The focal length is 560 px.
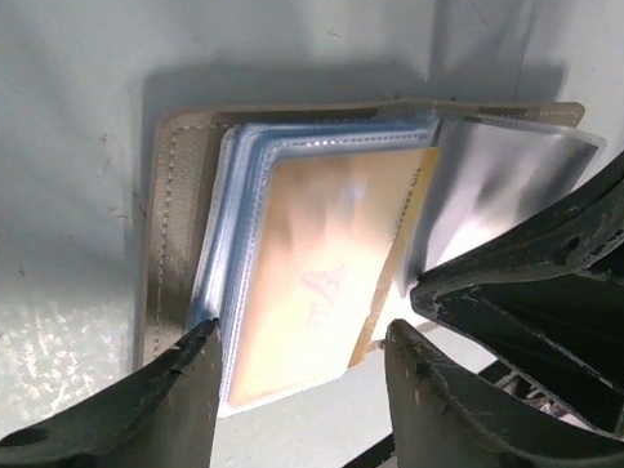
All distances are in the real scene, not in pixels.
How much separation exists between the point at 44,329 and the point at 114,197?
0.117ft

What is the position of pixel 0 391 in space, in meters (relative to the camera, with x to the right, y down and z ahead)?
(-0.073, 0.037, 0.127)

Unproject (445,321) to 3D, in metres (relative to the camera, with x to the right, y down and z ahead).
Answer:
(0.048, 0.032, 0.198)

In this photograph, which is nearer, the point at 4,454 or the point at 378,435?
the point at 4,454

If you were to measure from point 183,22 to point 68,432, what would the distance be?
0.077 m

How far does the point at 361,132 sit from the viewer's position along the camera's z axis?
14.2 cm

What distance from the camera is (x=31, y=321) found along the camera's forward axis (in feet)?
0.403

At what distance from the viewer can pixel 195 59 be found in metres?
0.114

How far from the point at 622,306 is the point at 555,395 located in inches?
1.60

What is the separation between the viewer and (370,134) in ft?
0.469

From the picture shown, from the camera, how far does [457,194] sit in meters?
0.184

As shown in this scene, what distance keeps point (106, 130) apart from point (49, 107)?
0.012 m

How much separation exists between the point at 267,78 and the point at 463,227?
10.2cm

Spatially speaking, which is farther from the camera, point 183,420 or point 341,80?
point 341,80

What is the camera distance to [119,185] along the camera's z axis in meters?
0.119

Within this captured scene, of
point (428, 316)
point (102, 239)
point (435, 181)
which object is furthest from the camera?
point (428, 316)

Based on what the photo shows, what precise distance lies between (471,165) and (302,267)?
0.065m

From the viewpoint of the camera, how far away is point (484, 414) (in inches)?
3.25

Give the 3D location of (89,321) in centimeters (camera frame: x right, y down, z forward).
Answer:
(-5.4, 2.1, 13.2)

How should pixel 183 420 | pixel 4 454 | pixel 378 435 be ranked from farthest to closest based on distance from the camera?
pixel 378 435 → pixel 183 420 → pixel 4 454

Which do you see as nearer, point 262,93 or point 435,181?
point 262,93

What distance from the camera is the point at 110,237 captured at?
12.4 cm

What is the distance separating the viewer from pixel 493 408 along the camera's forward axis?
8.5cm
